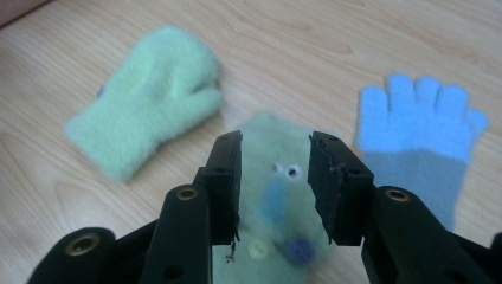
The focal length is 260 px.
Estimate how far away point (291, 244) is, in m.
0.135
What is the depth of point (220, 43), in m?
0.219
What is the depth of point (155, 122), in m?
0.162
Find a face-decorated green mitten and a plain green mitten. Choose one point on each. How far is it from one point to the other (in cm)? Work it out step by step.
Face-decorated green mitten: pixel (283, 245), depth ≈ 13.5 cm
Plain green mitten: pixel (159, 96), depth ≈ 16.9 cm
Gap in the image plane ≈ 11.5 cm
Depth gap = 16.9 - 13.5 = 3.4 cm
Straight-line distance = √(gap in the image plane² + depth gap²) = √(11.5² + 3.4²) = 12.0 cm
